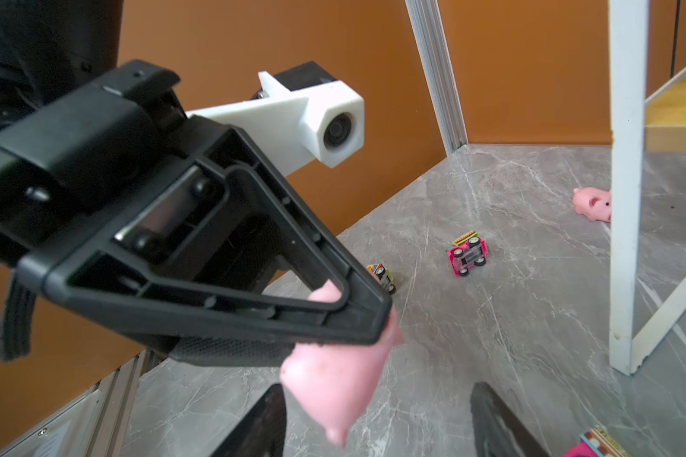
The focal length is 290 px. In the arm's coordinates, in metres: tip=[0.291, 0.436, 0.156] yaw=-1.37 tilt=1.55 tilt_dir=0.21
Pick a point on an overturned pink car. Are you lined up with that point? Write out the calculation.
Overturned pink car: pixel (466, 255)
Where the gripper would land if lowered vertically: (374, 396)
Offset right in the picture ≈ 0.064 m
Offset up in the picture ≈ 0.214 m
Picture right, in the arm's axes = (cos(yaw), sin(yaw)) = (cos(-1.37), sin(-1.37)) = (0.199, -0.980)
Picture up, in the arm's axes = (-sin(yaw), cos(yaw)) = (0.980, 0.199)
Move = offset right × picture right + offset up × picture up = 0.064 × (0.199, -0.980) + 0.214 × (0.980, 0.199) = (0.222, -0.020) m
Target = tip + move = (0.291, 0.436) + (0.222, -0.020) = (0.513, 0.416) m
Length of the move = √(0.222² + (-0.020)²) = 0.223 m
Lined up (within 0.02 m)? 0.223 ≥ 0.02, so no
